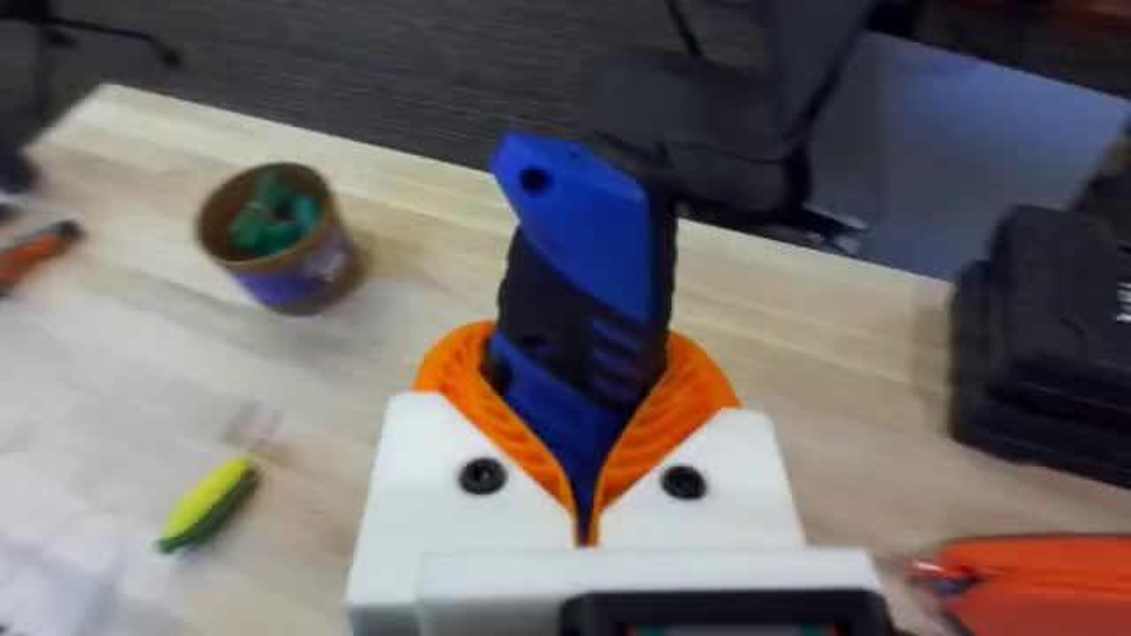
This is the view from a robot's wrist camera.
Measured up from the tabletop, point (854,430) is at zero centimetres.
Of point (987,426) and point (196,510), point (196,510) is lower.
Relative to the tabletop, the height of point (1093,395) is eleven centimetres.
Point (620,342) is forty-three centimetres above the tabletop.
